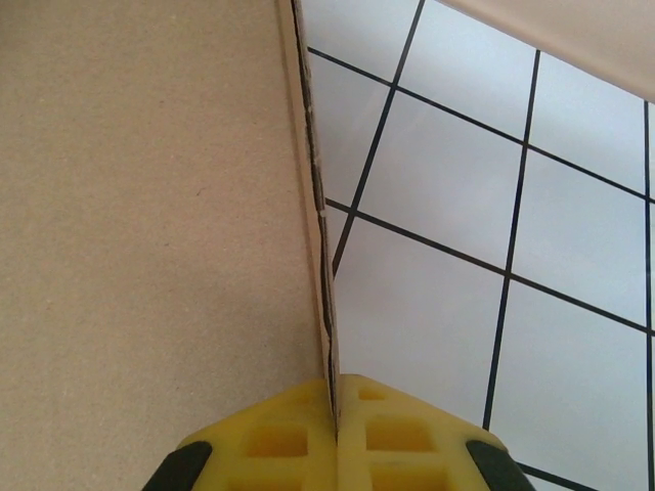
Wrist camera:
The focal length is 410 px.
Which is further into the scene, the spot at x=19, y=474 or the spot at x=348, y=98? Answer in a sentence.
Of the spot at x=19, y=474 and the spot at x=348, y=98, the one with the larger depth is the spot at x=348, y=98.
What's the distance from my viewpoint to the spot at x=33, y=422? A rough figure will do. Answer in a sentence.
As far as I can tell, the spot at x=33, y=422 is 6 in from the camera.
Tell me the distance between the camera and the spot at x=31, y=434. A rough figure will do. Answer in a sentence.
The spot at x=31, y=434 is at a depth of 6 in.
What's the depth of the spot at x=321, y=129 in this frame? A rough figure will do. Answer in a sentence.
From the lens, the spot at x=321, y=129 is about 10 in away.
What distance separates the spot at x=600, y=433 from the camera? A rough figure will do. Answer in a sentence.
The camera is separated from the spot at x=600, y=433 by 9 in.
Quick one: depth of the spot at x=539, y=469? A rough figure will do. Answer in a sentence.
From the lens, the spot at x=539, y=469 is about 8 in away.
